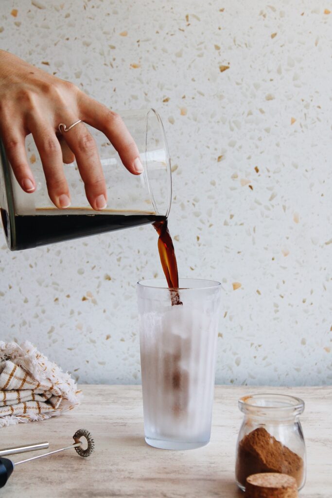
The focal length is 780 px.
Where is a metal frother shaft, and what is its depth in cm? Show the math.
Pixel: (48, 453)
Endpoints: (14, 464), (81, 443)
Apparent size = √((81 − 14)² + (464 − 443)²) = 70 px
Real size ≈ 6.0 cm
Depth = focal length × real size / apparent size = 780 × 6.0 / 70 = 66.9 cm
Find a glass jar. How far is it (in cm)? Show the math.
Pixel: (270, 437)
Endpoints: (269, 471), (271, 394)
Apparent size = √((271 − 269)² + (471 − 394)²) = 77 px
Real size ≈ 5.9 cm
Depth = focal length × real size / apparent size = 780 × 5.9 / 77 = 59.8 cm
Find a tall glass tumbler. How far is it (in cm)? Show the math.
Pixel: (179, 362)
Endpoints: (177, 449), (180, 278)
Apparent size = √((180 − 177)² + (449 − 278)²) = 171 px
Real size ≈ 14.9 cm
Depth = focal length × real size / apparent size = 780 × 14.9 / 171 = 68.0 cm
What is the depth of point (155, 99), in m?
0.883
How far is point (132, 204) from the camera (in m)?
0.639
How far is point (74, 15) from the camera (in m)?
0.878
